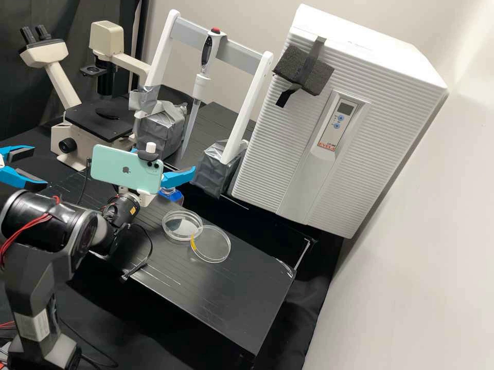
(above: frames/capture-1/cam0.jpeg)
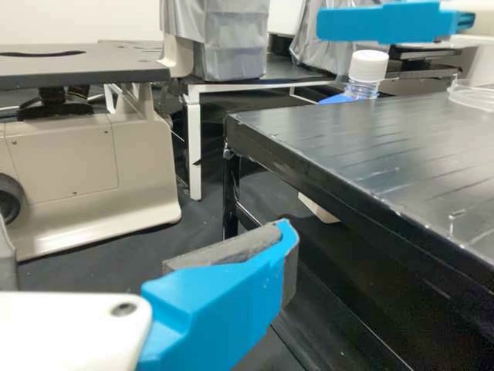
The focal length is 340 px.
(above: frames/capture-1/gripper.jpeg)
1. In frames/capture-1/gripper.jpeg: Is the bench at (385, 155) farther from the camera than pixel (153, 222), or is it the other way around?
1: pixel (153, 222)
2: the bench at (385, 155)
1: pixel (153, 222)
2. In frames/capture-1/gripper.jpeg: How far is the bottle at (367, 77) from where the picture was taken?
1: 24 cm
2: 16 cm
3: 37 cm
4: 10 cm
3: 37 cm
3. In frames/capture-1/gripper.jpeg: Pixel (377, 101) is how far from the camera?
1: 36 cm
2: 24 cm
1: 36 cm
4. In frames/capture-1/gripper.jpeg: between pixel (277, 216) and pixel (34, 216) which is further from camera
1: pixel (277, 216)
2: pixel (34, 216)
1: pixel (277, 216)
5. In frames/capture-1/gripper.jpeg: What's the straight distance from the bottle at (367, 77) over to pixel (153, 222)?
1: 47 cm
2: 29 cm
2: 29 cm
